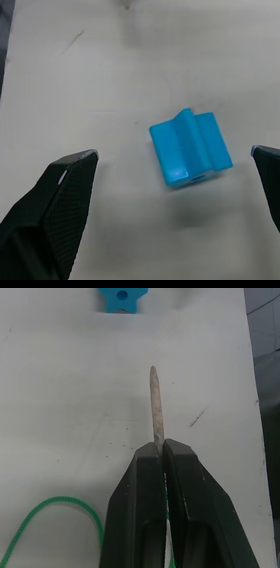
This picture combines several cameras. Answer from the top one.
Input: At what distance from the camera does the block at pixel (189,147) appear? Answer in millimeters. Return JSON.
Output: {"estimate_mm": 99}
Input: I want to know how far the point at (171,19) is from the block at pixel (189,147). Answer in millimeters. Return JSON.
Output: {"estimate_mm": 108}
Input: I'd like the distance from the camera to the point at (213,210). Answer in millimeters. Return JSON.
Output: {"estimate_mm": 107}
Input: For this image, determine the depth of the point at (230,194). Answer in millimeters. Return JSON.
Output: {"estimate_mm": 108}
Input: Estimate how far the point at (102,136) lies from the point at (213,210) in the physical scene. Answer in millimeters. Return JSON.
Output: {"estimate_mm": 68}
